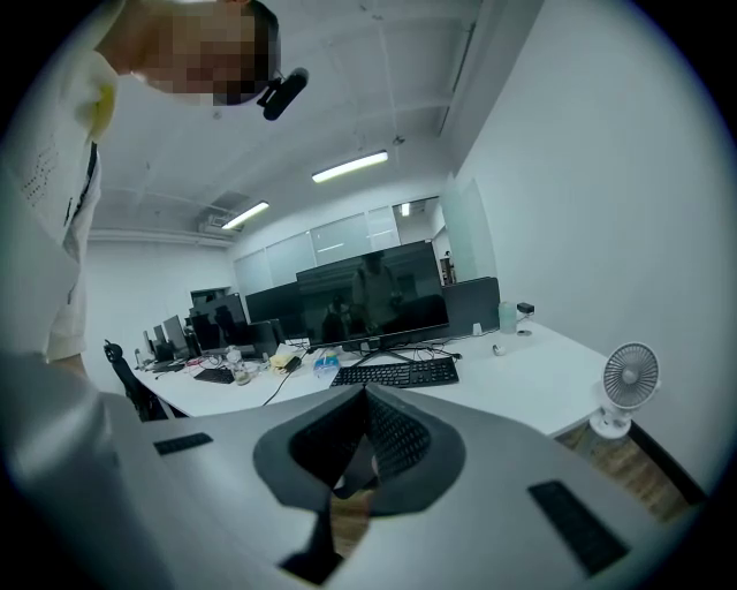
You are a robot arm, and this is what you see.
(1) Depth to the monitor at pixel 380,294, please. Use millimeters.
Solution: It's about 696 mm away.
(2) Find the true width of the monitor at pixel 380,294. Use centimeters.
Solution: Something like 34.7 cm.
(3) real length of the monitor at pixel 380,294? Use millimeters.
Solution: Looks like 592 mm.
